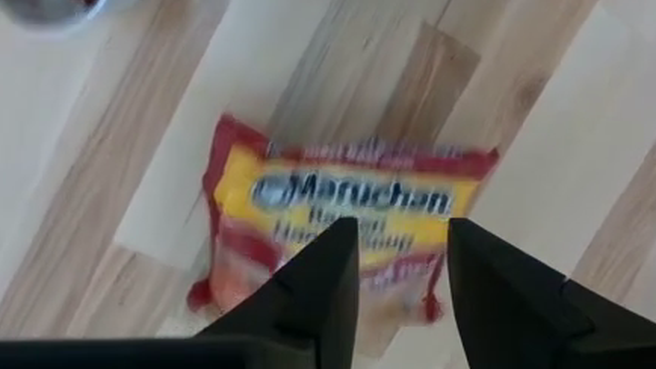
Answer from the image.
- sensor-to-maroon noodle packet at 319,194 distance (centimeters): 22.5
- farther from viewpoint point 316,279 vs point 85,310: point 85,310
- depth at point 245,318 (centimeters): 6.5
- point 280,283 depth value (centimeters): 7.5
- viewer distance to point 213,294 (centimeters): 25.5
- point-to-point distance the maroon noodle packet at 319,194–point 245,318 (centimeters): 16.1
- depth of point 272,297 (centimeters): 7.1
